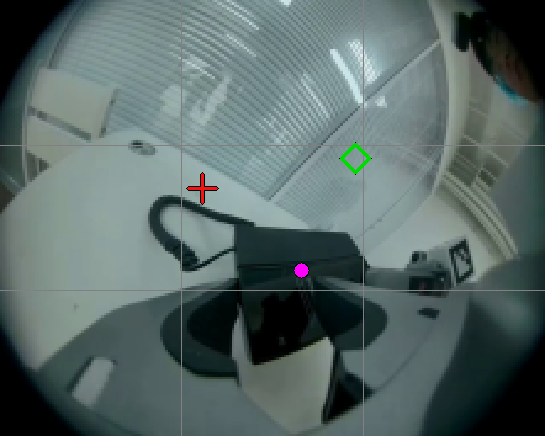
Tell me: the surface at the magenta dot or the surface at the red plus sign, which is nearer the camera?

The surface at the magenta dot.

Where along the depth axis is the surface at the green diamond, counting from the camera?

521 mm.

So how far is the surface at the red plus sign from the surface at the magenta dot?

270 mm.

